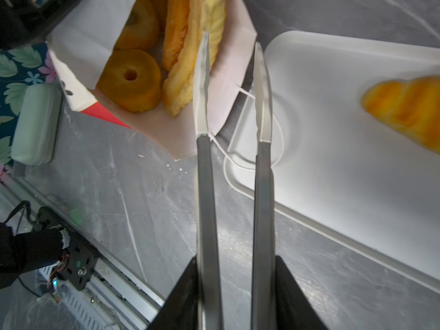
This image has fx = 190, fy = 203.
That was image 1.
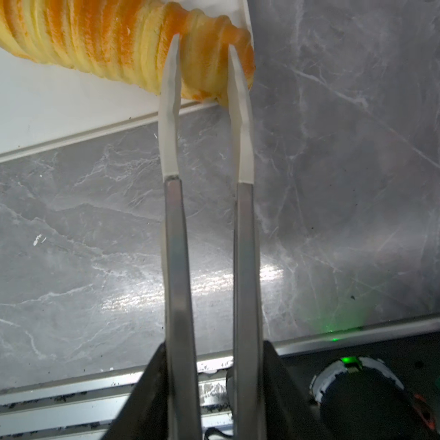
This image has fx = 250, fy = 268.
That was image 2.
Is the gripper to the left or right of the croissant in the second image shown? Right
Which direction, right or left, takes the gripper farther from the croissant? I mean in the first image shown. Left
